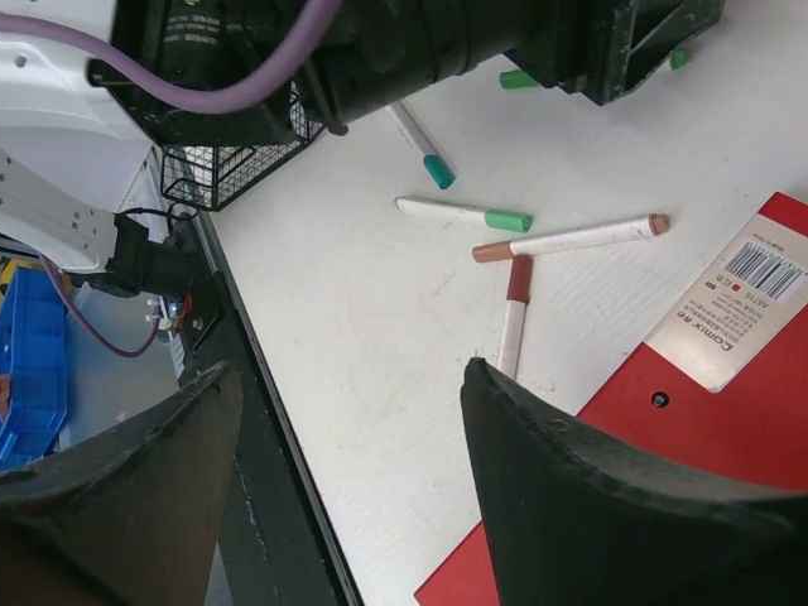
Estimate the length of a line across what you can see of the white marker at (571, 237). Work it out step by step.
Real span ≈ 12.2 cm
Endpoints: (472, 253), (668, 223)
Span in pixels = √((668 - 472)² + (253 - 223)²) = 198 px
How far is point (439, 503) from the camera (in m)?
0.374
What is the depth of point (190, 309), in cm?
65.7
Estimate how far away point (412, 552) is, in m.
0.382
